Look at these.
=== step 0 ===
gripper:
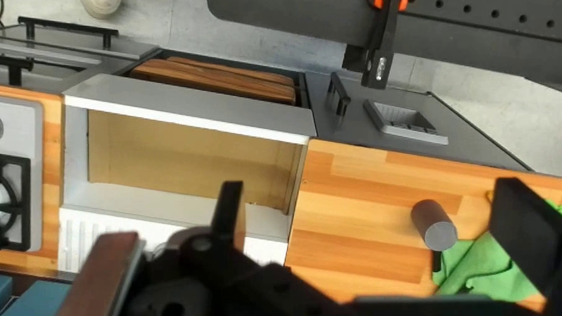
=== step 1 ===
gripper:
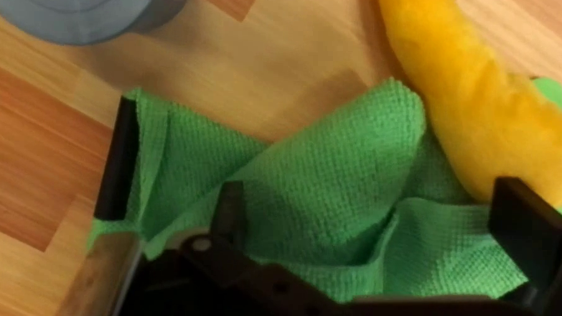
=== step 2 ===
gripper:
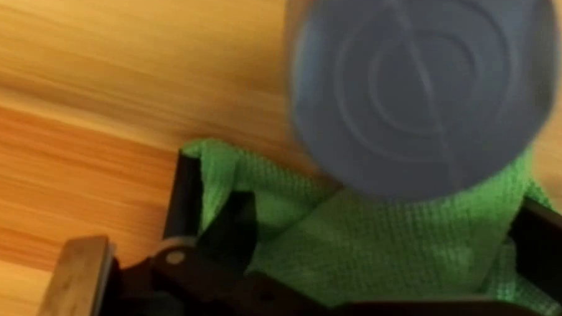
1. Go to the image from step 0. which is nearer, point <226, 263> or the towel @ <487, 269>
Point <226, 263>.
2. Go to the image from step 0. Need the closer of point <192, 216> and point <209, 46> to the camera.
Point <192, 216>.
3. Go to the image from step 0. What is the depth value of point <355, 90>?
104.9 cm.
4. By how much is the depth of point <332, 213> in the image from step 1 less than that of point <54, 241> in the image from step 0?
53.1 cm.
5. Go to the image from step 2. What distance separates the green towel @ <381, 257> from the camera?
14.4 cm.
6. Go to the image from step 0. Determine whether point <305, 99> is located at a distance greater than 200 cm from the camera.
No.
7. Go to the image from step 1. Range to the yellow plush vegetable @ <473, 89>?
16.3 cm.
